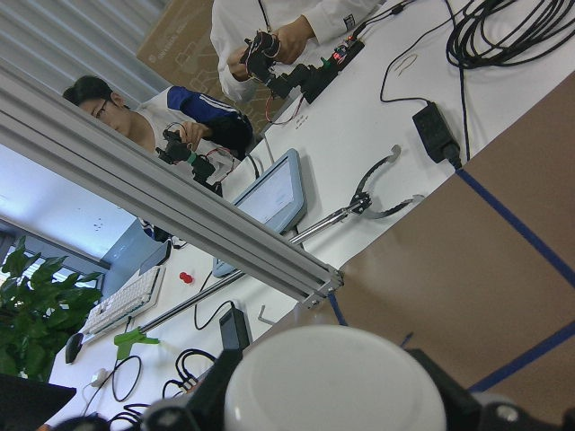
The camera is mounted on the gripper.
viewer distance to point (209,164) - 1.214m.
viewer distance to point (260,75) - 1.124m.
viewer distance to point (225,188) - 1.225m.
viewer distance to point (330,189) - 0.856m.
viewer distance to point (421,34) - 0.886m.
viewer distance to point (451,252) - 0.496m.
